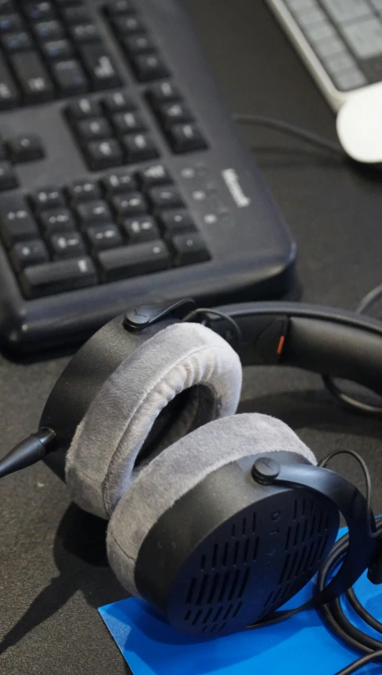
> Looking at this picture, how long is the keyboard key @ <58, 277>? Roughly is fine.
about 4 cm
> Depth estimate for the keyboard key @ <58, 277>, please. Roughly is fine.
about 65 cm
